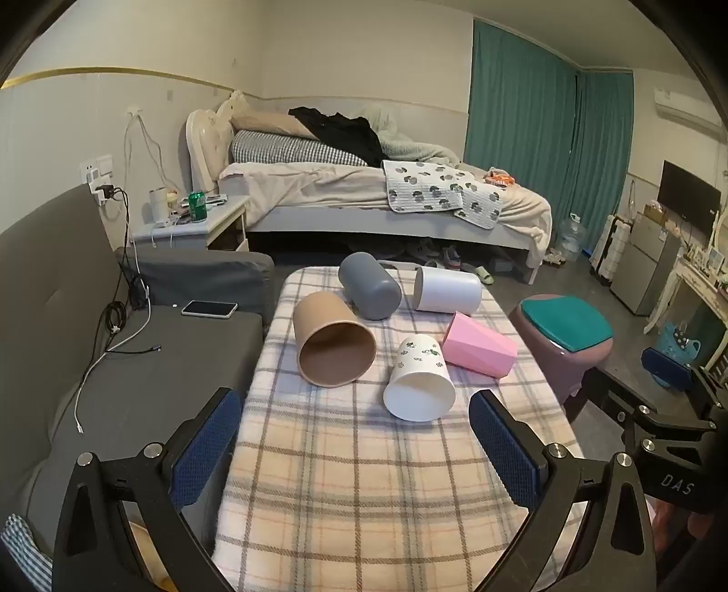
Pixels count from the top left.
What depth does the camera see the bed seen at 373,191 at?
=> About 1354 millimetres
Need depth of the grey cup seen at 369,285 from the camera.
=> About 398 millimetres
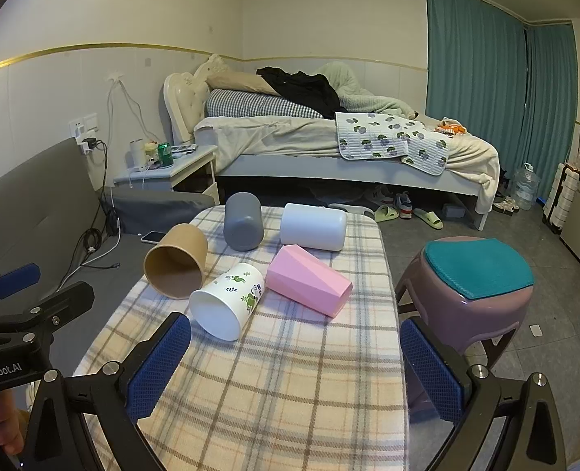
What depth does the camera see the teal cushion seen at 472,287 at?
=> About 386 millimetres
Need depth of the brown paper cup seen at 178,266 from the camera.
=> About 387 millimetres
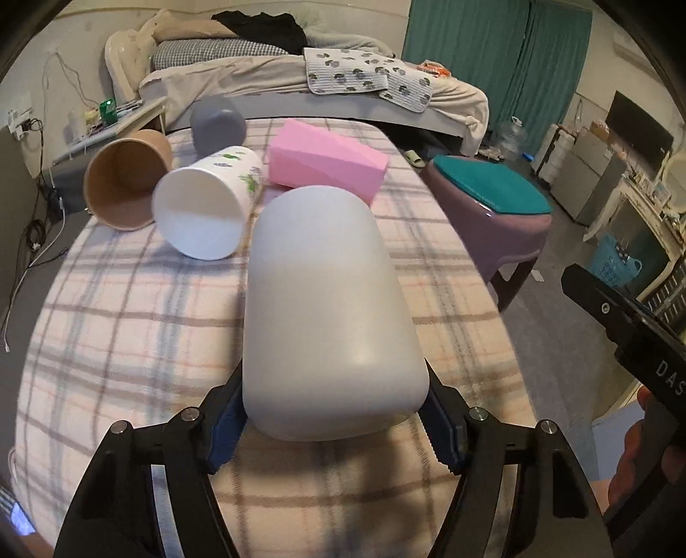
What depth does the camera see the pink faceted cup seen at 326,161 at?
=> About 196 millimetres
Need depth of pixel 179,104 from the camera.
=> About 904 millimetres
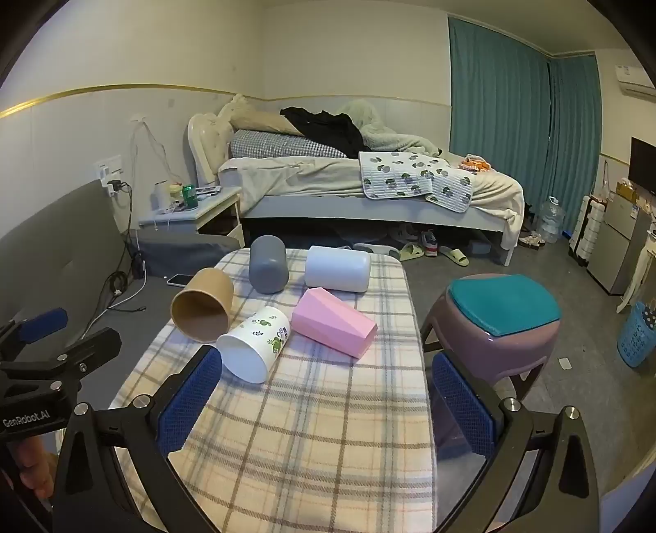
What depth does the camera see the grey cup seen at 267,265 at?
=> About 404 millimetres
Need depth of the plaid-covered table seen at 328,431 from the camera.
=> About 229 millimetres
